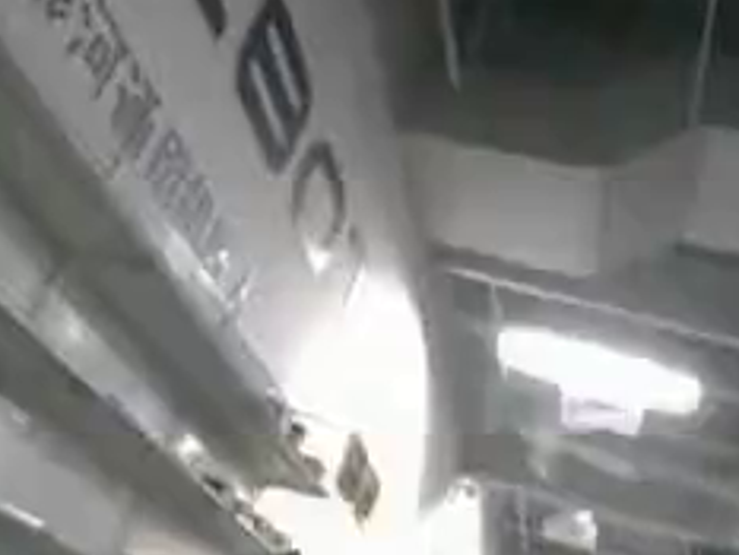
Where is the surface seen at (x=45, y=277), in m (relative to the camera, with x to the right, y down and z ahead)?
(-0.789, 0.004, 2.665)

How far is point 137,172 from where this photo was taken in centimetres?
300.7

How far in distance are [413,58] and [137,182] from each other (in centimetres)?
237.0

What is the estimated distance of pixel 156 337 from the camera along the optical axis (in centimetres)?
310.9

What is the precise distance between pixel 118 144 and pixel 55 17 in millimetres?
450

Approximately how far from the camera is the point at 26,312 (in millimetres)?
2660

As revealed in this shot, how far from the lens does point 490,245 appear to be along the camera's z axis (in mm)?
5886

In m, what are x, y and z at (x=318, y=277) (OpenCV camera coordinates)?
(-0.210, 0.005, 4.627)

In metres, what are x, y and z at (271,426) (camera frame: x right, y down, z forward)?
(-0.343, 0.536, 3.784)

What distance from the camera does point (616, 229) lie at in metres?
5.31

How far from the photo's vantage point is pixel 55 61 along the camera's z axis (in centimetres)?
254.2

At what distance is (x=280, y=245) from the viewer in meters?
4.13

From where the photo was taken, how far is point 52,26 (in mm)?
2500

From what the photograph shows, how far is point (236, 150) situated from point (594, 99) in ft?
6.96

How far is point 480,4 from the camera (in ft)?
16.92
